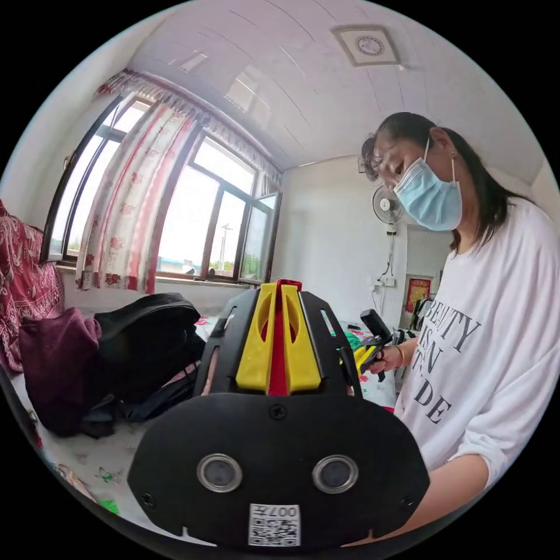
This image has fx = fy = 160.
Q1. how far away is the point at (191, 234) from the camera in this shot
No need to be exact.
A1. 6 feet

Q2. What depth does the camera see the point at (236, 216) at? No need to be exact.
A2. 8 feet

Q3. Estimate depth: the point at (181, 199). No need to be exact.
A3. 6 feet

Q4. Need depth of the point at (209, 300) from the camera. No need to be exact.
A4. 7 feet

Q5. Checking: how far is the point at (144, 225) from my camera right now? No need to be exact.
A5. 4 feet

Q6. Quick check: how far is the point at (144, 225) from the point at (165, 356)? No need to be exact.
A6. 5 feet

